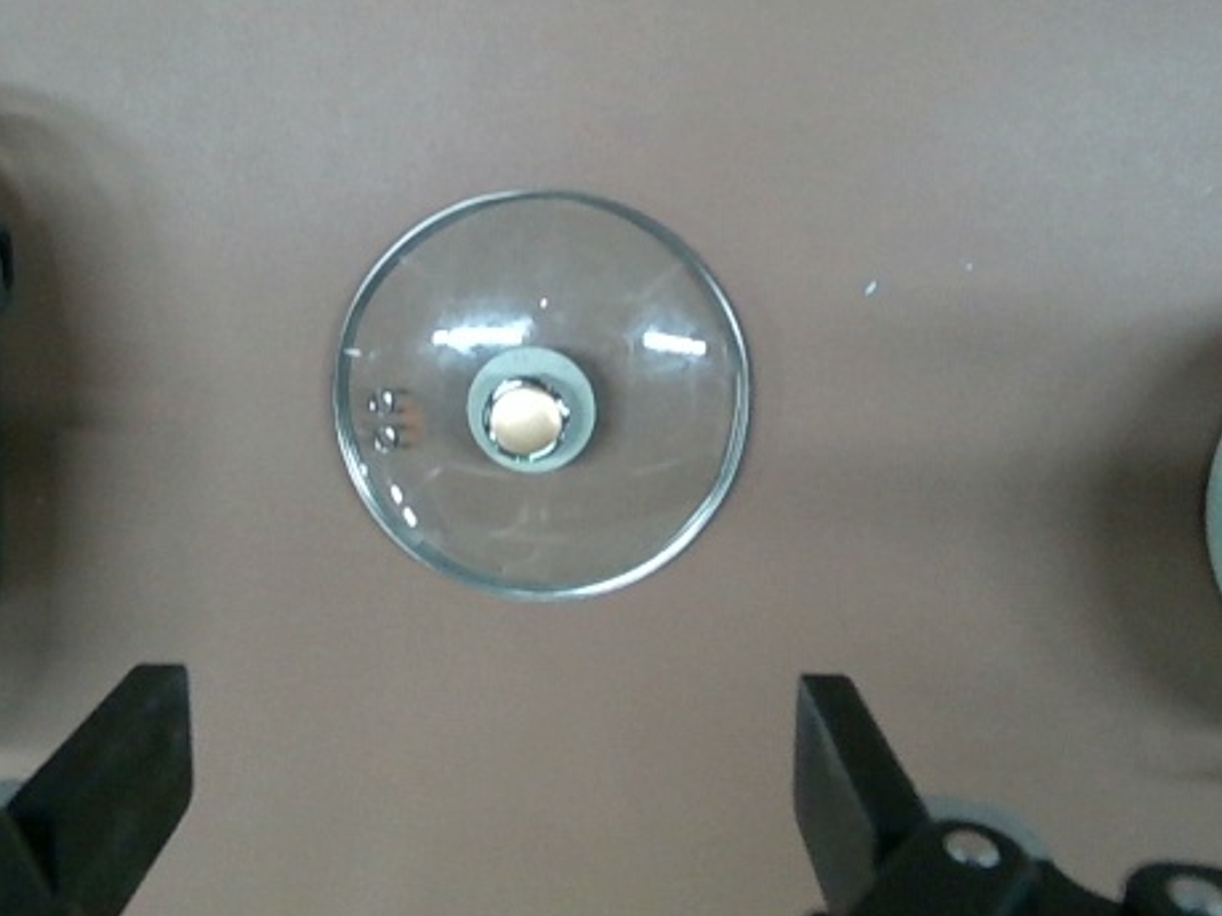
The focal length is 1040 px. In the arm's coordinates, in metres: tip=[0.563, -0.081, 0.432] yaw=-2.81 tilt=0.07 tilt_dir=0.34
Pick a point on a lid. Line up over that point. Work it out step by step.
Lid: at (541, 382)
Going straight down, the gripper lands at: (593, 379)
Offset right in the picture ≈ -0.026 m
Offset up in the picture ≈ 0.005 m
Picture right, in the arm's axes = (cos(yaw), sin(yaw)) = (cos(-2.81), sin(-2.81)) = (-0.946, -0.326)
Picture up, in the arm's axes = (-sin(yaw), cos(yaw)) = (0.326, -0.946)
Move = offset right × picture right + offset up × picture up = -0.026 × (-0.946, -0.326) + 0.005 × (0.326, -0.946) = (0.026, 0.004) m
Target = tip + move = (0.563, -0.081) + (0.026, 0.004) = (0.589, -0.077) m
Length of the move = √(0.026² + 0.004²) = 0.026 m
Already lined up (within 0.02 m)? 0.026 ≥ 0.02, so no
